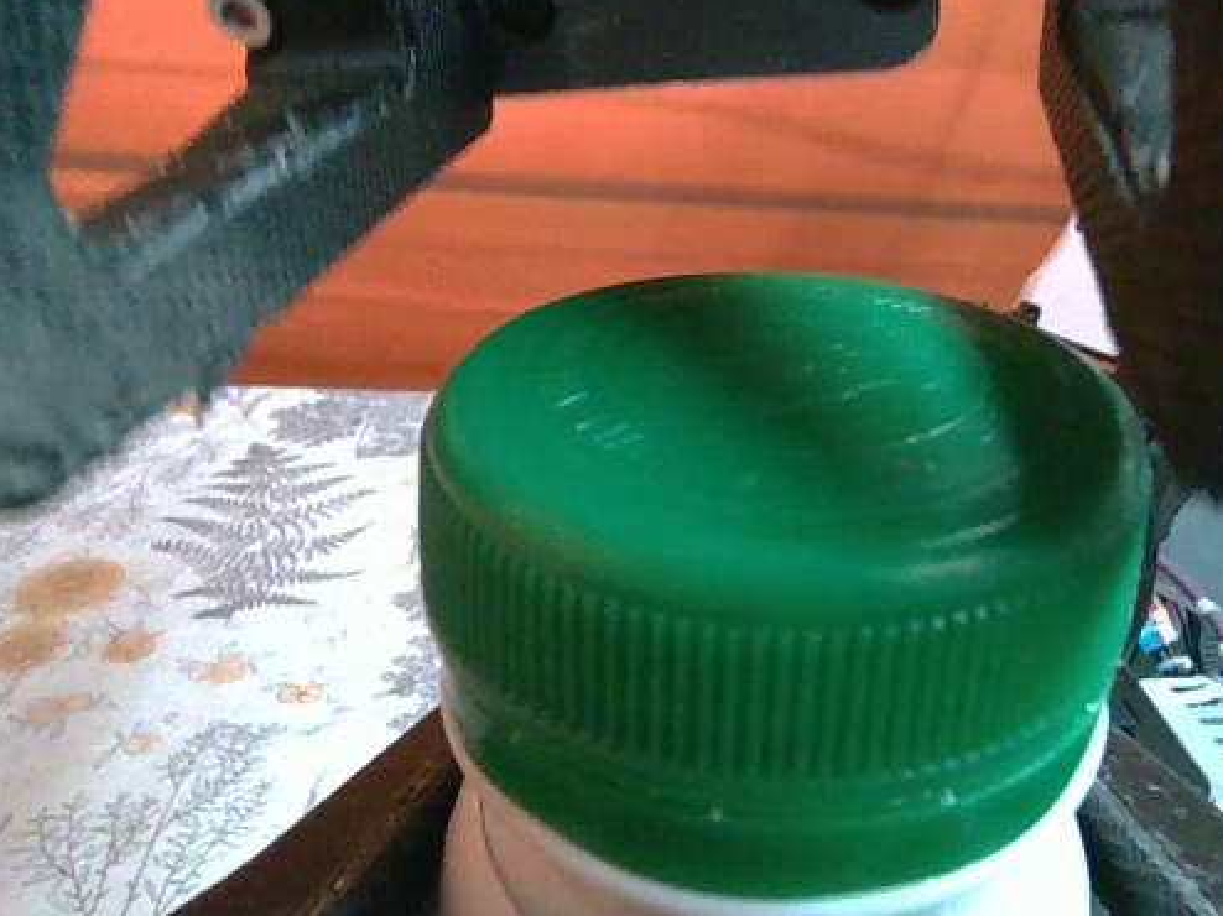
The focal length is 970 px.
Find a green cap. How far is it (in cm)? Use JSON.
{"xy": [781, 583], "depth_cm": 5.2}
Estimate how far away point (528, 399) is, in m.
0.067
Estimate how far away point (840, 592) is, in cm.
5.2
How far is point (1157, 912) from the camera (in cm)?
6.2
